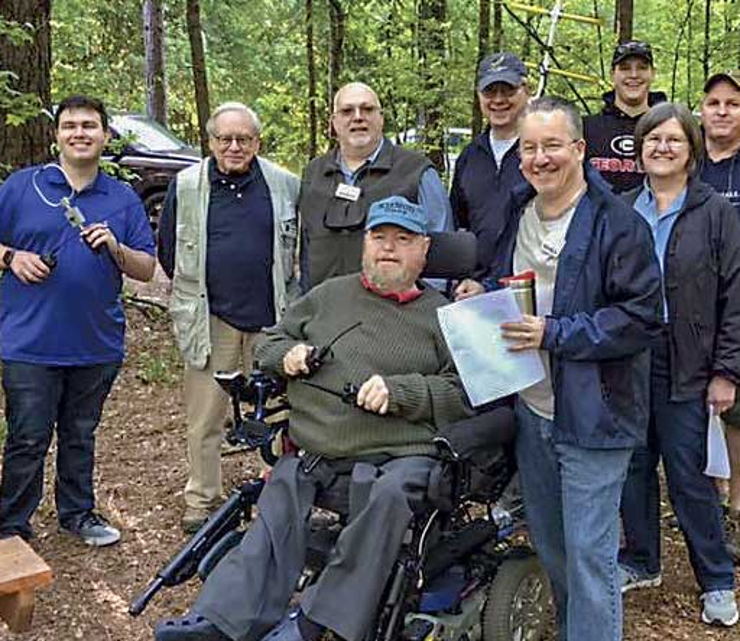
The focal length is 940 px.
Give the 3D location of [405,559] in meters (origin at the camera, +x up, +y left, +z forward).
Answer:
(-0.66, -0.10, 2.58)

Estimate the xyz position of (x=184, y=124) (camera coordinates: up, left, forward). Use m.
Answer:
(3.90, 3.70, 18.92)

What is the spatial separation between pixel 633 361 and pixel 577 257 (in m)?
0.33

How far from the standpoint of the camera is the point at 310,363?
2.88 m

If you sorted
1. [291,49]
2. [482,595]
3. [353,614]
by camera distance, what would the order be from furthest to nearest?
1. [291,49]
2. [482,595]
3. [353,614]

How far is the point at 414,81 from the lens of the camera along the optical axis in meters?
8.58

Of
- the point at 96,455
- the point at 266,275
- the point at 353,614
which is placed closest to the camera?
the point at 353,614

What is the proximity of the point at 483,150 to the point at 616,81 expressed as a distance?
73 cm

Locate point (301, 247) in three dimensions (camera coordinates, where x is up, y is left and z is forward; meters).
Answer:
(0.31, 0.29, 3.97)

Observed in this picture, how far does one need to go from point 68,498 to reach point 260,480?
1.40m

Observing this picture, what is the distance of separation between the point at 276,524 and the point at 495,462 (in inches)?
27.4

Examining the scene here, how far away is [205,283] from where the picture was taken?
4.02 m

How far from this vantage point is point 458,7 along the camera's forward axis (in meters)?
11.0

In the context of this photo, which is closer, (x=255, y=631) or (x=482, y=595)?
(x=255, y=631)

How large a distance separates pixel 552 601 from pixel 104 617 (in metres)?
1.63

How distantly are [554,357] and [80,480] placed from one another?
236 cm

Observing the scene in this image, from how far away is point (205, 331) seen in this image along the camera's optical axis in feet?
13.3

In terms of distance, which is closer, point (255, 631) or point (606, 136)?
point (255, 631)

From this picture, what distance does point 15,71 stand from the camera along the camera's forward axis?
6094 mm

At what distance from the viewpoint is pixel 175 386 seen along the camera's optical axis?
6339mm

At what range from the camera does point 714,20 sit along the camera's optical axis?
12.8 meters

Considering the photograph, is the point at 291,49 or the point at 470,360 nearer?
the point at 470,360

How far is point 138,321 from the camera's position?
750cm
